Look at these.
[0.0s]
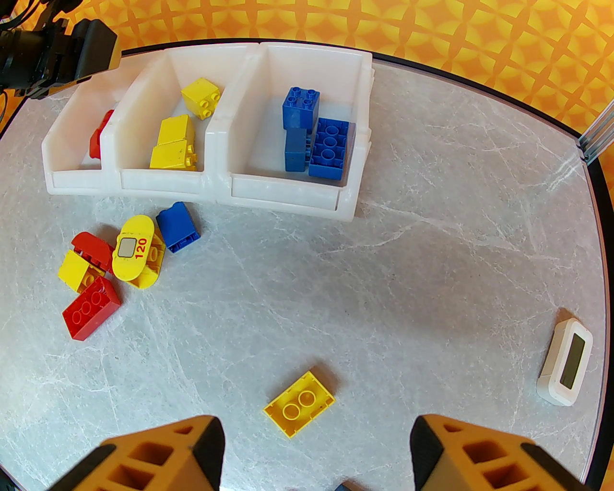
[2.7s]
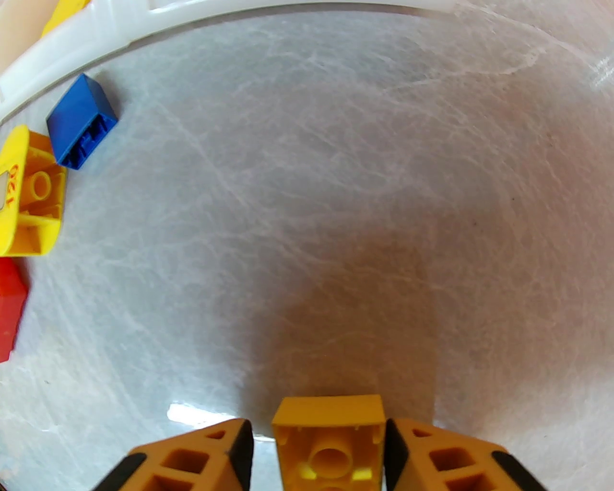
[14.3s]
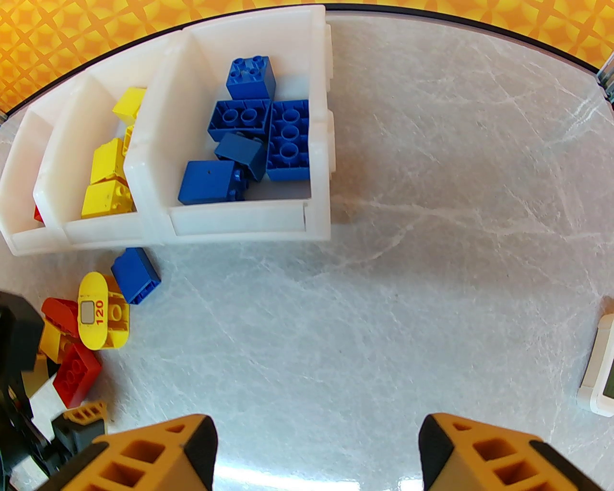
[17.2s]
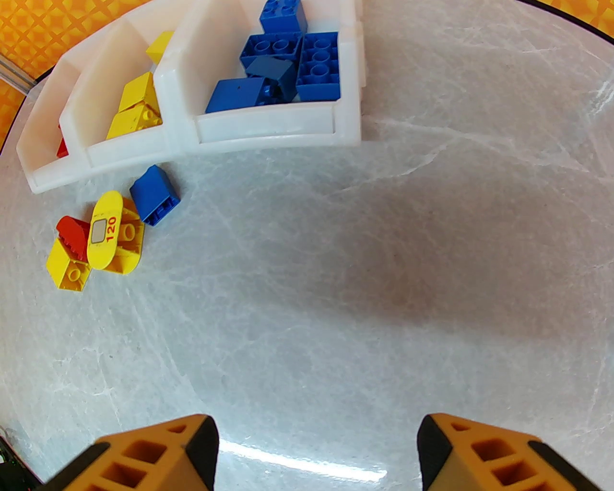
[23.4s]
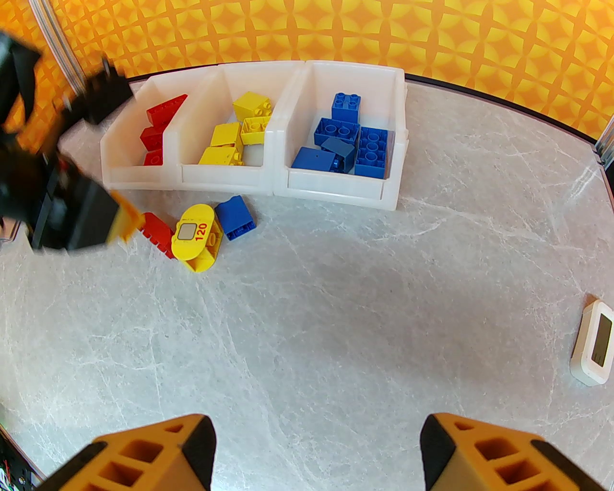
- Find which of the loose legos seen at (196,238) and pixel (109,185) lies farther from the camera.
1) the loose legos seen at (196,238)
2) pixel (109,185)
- 2) pixel (109,185)
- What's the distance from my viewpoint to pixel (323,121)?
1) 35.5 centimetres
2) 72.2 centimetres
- 1) 35.5 centimetres
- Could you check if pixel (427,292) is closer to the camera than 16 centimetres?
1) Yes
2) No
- 2) No
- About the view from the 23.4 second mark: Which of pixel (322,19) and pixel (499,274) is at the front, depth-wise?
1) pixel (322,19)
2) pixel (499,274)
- 2) pixel (499,274)
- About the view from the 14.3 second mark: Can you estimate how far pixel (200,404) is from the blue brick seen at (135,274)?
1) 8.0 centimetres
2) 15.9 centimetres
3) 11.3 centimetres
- 3) 11.3 centimetres
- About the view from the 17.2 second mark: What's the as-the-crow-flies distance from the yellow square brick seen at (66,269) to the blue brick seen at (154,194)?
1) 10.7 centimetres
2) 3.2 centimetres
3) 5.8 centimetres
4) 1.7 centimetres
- 1) 10.7 centimetres
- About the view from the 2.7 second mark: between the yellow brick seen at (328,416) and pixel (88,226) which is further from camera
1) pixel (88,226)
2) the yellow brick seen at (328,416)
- 1) pixel (88,226)
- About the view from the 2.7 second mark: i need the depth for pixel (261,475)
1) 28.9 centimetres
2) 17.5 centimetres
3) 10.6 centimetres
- 3) 10.6 centimetres
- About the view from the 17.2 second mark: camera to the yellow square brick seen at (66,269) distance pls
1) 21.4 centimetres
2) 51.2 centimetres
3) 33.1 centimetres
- 1) 21.4 centimetres
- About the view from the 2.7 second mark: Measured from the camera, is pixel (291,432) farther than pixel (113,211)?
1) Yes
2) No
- 2) No
